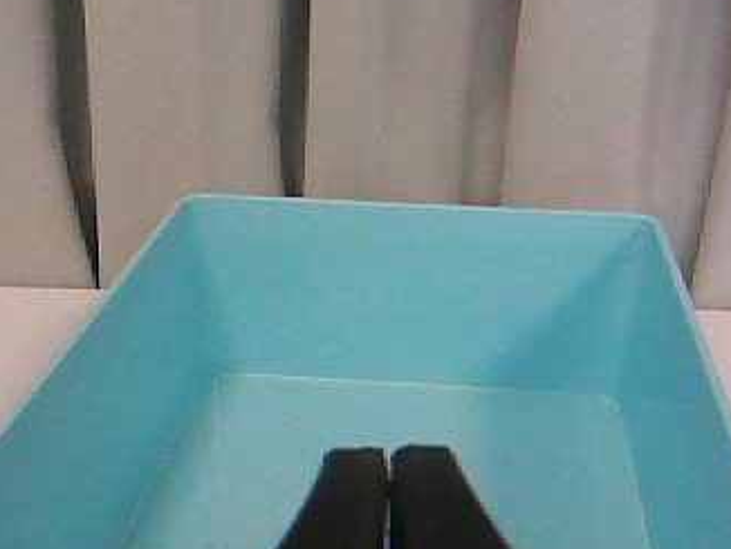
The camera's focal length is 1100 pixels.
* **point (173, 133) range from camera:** 0.638 metres
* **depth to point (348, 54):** 0.604 metres
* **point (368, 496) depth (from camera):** 0.100 metres
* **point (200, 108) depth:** 0.627 metres
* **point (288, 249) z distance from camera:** 0.561 metres
